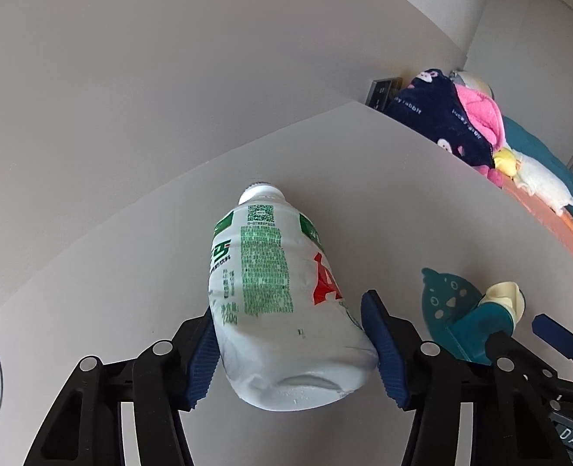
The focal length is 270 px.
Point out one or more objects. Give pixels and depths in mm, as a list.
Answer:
- grey table (132,288): 148 mm
- drink bottle (279,306): 92 mm

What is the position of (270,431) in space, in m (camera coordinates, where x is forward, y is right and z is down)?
(0.110, -0.009, 0.101)

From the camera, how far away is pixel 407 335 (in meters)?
0.08

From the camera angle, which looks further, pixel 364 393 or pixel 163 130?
pixel 163 130

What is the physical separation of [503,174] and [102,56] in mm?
1602

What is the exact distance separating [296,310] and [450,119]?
53.8 centimetres

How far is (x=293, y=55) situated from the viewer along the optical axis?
0.766 feet

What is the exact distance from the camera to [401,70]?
0.50 m

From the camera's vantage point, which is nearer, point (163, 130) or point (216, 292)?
point (216, 292)

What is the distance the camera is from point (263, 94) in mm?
242

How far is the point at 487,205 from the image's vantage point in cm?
28.6

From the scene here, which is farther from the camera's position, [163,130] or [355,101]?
[355,101]

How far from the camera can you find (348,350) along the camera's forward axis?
0.08m

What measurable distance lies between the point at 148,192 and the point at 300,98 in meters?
0.21

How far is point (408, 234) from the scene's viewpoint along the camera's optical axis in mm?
220

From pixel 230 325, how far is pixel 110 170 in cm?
14.8

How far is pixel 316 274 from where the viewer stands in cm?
10.8

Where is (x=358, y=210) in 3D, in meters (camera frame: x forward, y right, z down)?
(0.229, 0.063, -0.020)
